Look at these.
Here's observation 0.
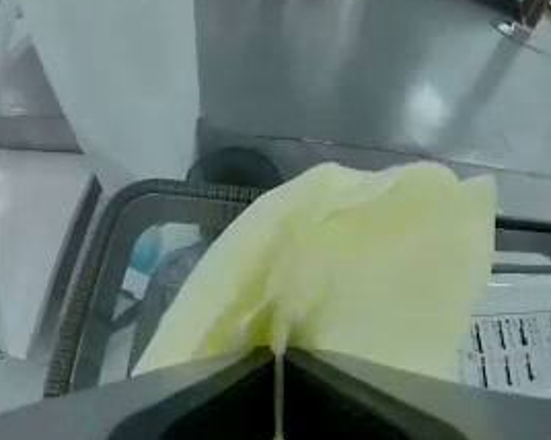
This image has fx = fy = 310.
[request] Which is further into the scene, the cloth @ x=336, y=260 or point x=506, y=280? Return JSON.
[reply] {"result": "point x=506, y=280"}
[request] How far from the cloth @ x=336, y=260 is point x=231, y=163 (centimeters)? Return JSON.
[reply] {"result_cm": 69.5}
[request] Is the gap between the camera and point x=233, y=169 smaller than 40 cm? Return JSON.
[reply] {"result": false}
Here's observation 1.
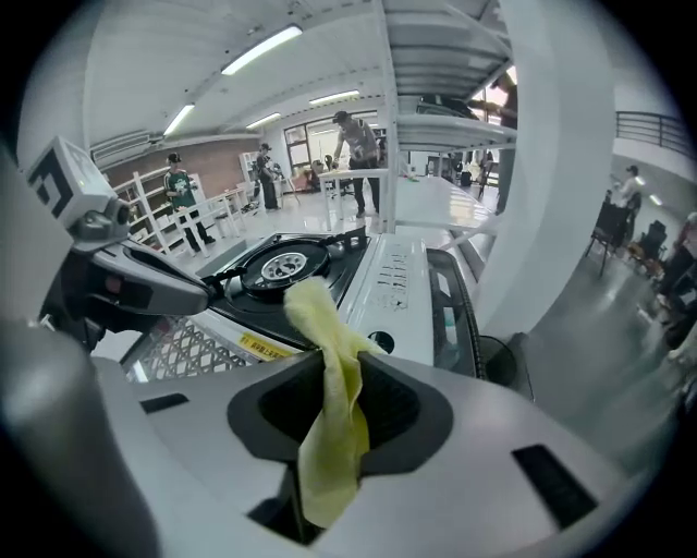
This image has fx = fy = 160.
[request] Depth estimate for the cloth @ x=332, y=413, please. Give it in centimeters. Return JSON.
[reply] {"result_cm": 8.8}
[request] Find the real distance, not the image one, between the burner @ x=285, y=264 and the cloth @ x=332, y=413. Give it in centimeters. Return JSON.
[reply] {"result_cm": 21.2}
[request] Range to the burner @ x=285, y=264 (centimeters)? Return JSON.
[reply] {"result_cm": 25.0}
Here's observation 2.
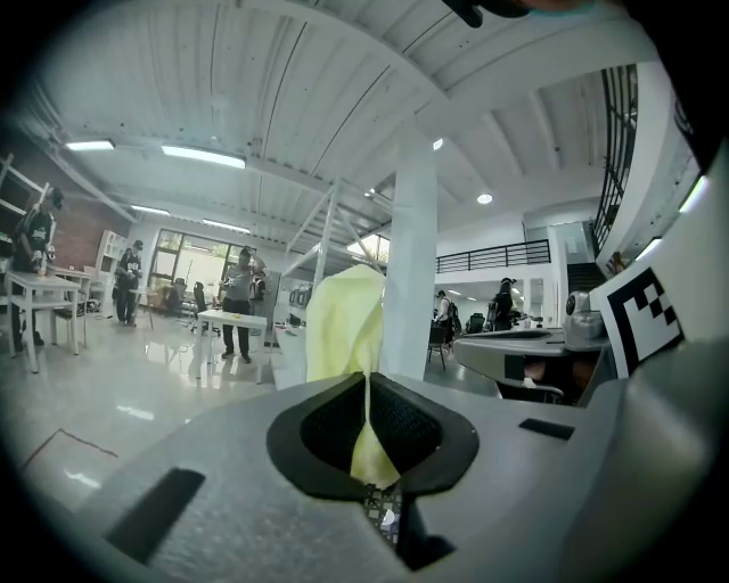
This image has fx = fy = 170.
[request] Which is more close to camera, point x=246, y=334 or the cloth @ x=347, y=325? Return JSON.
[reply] {"result": "cloth @ x=347, y=325"}
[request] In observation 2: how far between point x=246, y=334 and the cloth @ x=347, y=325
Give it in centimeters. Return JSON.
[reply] {"result_cm": 291.2}
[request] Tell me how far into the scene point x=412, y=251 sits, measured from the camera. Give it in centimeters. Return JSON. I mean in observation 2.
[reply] {"result_cm": 103.2}
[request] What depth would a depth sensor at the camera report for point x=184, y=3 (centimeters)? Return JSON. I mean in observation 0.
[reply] {"result_cm": 49.0}
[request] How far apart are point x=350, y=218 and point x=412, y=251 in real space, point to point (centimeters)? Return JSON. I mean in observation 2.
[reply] {"result_cm": 73.2}
